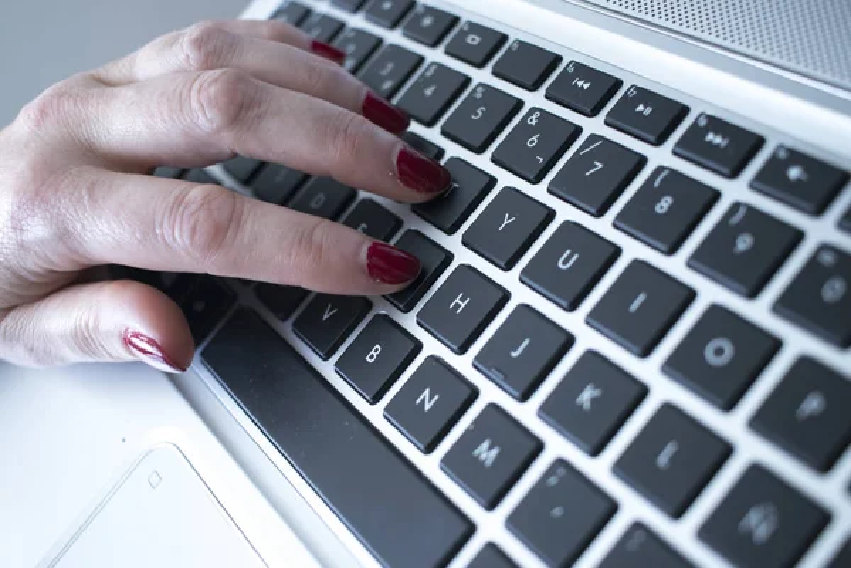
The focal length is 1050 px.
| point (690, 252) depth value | 204 mm |
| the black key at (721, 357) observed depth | 191 mm |
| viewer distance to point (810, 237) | 196 mm |
